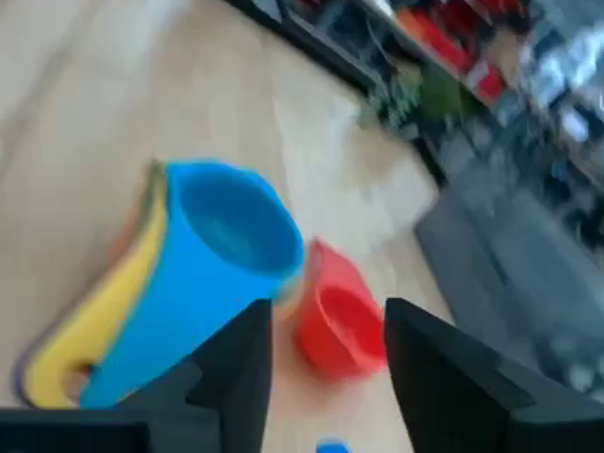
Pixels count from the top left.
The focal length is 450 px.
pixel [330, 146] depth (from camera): 50.2 cm
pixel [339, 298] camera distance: 27.7 cm
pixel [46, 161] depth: 23.0 cm
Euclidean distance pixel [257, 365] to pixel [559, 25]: 522.3 cm
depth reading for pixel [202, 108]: 37.3 cm
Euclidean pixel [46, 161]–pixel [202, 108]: 16.4 cm
